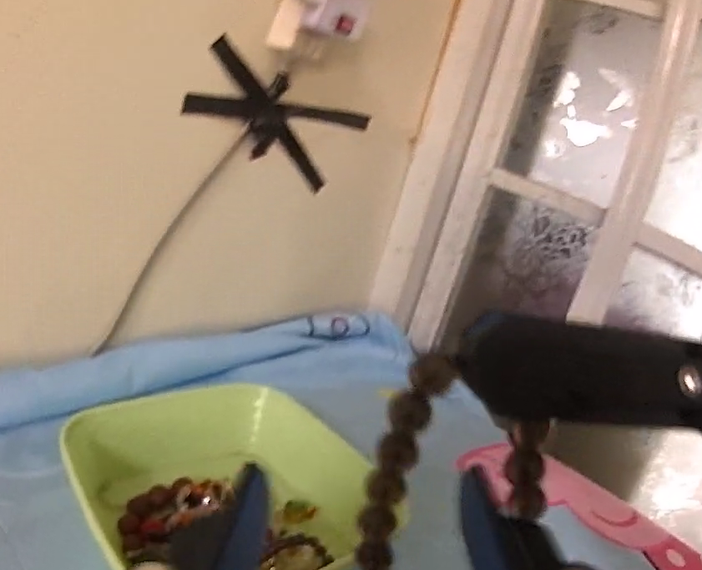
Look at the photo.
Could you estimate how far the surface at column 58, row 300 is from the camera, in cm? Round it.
Approximately 36 cm.
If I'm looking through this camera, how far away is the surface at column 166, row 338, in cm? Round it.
Roughly 45 cm from the viewpoint.
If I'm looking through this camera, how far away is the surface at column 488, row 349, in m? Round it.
Roughly 0.09 m.
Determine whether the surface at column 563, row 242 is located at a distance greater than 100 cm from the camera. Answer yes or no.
No.
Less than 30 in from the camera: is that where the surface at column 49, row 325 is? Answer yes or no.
Yes.
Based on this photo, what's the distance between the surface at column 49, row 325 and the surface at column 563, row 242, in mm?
Around 556 mm, point to point.
